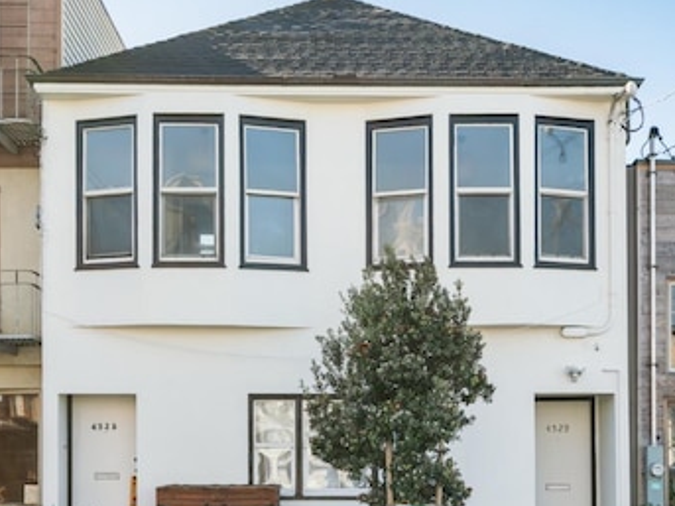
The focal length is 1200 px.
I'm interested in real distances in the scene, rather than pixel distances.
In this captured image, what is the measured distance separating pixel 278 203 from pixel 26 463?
212 inches

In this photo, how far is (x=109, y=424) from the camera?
15079 millimetres

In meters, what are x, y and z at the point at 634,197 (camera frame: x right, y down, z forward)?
(3.72, -0.69, 14.85)

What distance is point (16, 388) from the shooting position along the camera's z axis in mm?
16453

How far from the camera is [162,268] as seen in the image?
1425 centimetres

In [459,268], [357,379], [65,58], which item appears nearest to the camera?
[357,379]

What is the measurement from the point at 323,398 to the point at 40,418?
21.8 ft

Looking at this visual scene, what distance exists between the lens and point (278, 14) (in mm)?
16923

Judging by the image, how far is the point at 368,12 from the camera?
55.5 ft

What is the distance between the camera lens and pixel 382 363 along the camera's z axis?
1084cm

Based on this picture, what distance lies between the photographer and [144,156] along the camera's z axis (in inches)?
565

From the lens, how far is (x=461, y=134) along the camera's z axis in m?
14.5

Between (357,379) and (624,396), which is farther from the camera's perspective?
(624,396)

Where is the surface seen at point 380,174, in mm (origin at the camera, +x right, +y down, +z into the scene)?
(534, -969, 14707)

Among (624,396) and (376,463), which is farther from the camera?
(624,396)

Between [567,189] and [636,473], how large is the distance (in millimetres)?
3607

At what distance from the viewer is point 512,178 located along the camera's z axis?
47.2ft

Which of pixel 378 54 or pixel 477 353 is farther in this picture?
pixel 378 54

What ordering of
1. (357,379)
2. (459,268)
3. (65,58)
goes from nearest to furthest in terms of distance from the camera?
(357,379), (459,268), (65,58)

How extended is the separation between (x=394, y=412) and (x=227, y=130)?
490 centimetres

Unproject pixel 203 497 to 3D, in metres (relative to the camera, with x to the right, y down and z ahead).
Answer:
(-1.54, 2.81, 13.81)

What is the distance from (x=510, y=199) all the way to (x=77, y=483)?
21.1 ft

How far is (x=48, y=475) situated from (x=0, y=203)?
13.2 feet
